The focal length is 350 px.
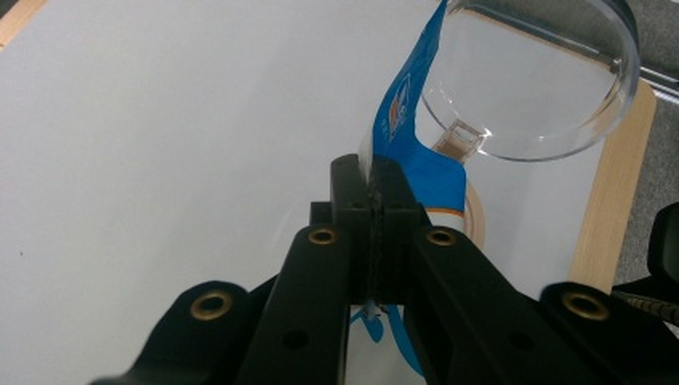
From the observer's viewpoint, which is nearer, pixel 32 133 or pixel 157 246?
pixel 157 246

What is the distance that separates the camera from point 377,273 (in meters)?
0.091

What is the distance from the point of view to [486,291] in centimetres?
6.3

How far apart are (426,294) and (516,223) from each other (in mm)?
232

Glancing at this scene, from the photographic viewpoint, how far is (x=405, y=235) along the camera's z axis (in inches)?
3.44

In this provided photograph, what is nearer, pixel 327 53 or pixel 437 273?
pixel 437 273

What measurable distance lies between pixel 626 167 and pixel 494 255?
152mm

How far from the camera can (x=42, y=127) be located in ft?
0.921

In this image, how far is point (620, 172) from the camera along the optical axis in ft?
0.969

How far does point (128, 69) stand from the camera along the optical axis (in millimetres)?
298

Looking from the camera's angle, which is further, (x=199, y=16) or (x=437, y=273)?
(x=199, y=16)

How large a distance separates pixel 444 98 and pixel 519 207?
15.6cm

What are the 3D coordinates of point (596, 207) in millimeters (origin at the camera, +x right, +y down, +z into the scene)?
(212, 12, 284)

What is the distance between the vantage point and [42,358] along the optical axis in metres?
0.233

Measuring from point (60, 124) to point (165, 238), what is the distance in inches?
5.34

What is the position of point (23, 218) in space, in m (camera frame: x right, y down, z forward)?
(-0.238, 0.020, 0.259)

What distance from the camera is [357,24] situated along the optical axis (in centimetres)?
31.8

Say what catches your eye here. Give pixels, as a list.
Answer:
- bowl (537, 79)
